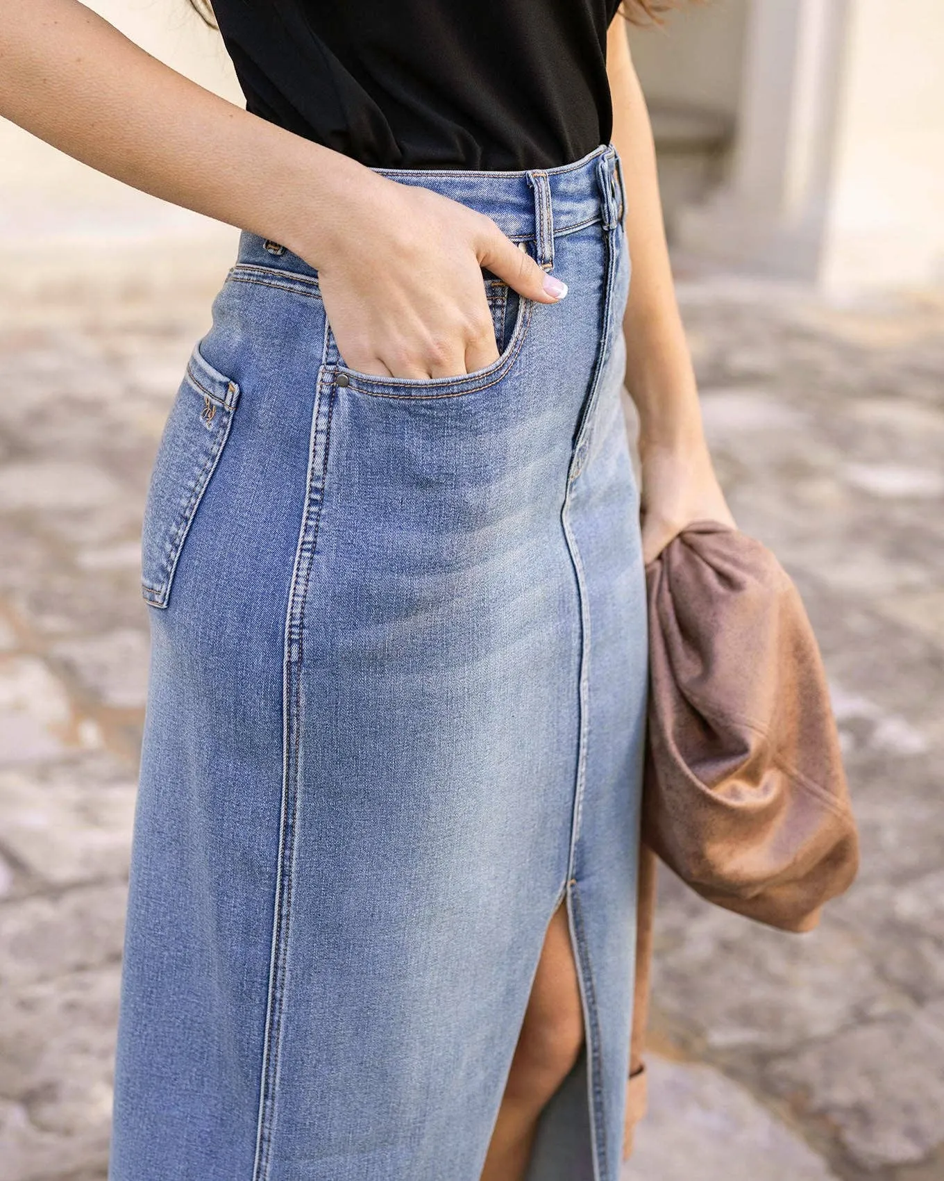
the belt loop seen at (542, 217) z distance from camera = 125 cm
more distant of point (656, 424) / point (141, 113) = Point (656, 424)
point (686, 764) depth from viewpoint = 147 cm
